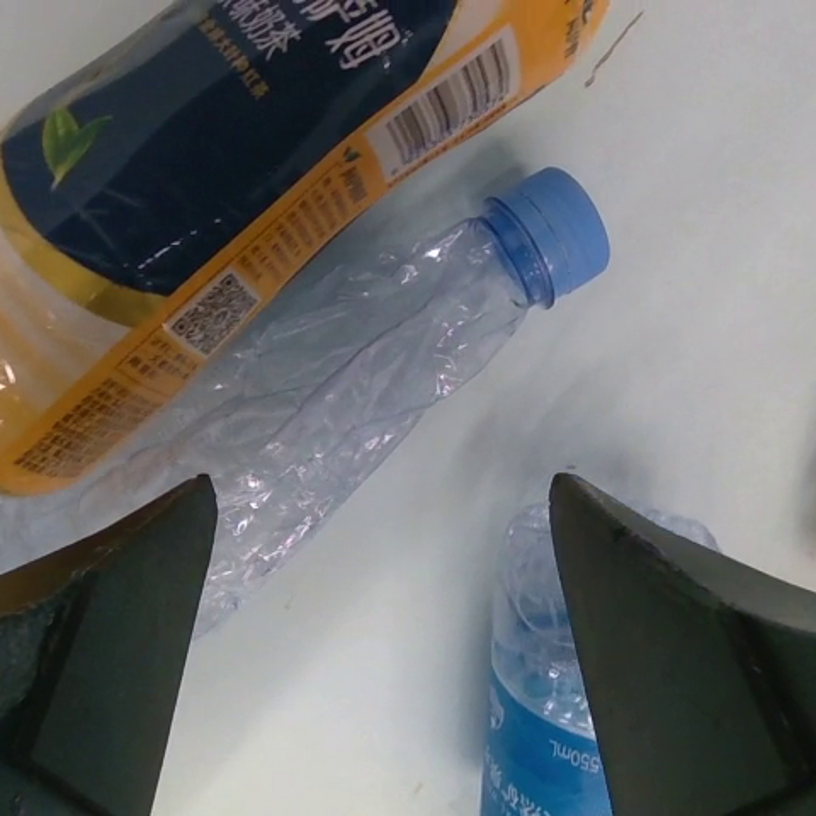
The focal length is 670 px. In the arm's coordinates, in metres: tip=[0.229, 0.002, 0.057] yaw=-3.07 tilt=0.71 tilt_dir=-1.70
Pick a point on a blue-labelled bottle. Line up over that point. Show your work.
Blue-labelled bottle: at (551, 714)
Spot straight below the gripper: (352, 442)
Gap right in the image: about 0.044 m
Gap up in the image: about -0.061 m
Image right, in the arm's axes = (cos(yaw), sin(yaw)) = (cos(-3.07), sin(-3.07)) = (-0.997, -0.072)
Image up, in the arm's axes = (-sin(yaw), cos(yaw)) = (0.072, -0.997)
Move = gap right * image right + gap up * image up = 0.044 * (-0.997, -0.072) + (-0.061) * (0.072, -0.997) = (-0.048, 0.058) m
Goal = tip + move = (0.229, 0.002) + (-0.048, 0.058) = (0.181, 0.060) m
Distance to move = sqrt((-0.048)^2 + 0.058^2) = 0.075 m
Lined up already (within 0.02 m)? 0.075 >= 0.02, so no
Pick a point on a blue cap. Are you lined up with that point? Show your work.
Blue cap: at (565, 232)
Spot straight below the gripper: (352, 442)
Gap right in the image: about 0.050 m
Gap up in the image: about 0.059 m
Image right, in the arm's axes = (cos(yaw), sin(yaw)) = (cos(-3.07), sin(-3.07)) = (-0.997, -0.072)
Image up, in the arm's axes = (-sin(yaw), cos(yaw)) = (0.072, -0.997)
Move = gap right * image right + gap up * image up = 0.050 * (-0.997, -0.072) + 0.059 * (0.072, -0.997) = (-0.046, -0.062) m
Goal = tip + move = (0.229, 0.002) + (-0.046, -0.062) = (0.183, -0.060) m
Distance to move = sqrt((-0.046)^2 + (-0.062)^2) = 0.077 m
Lined up (within 0.02 m)? 0.077 >= 0.02, so no
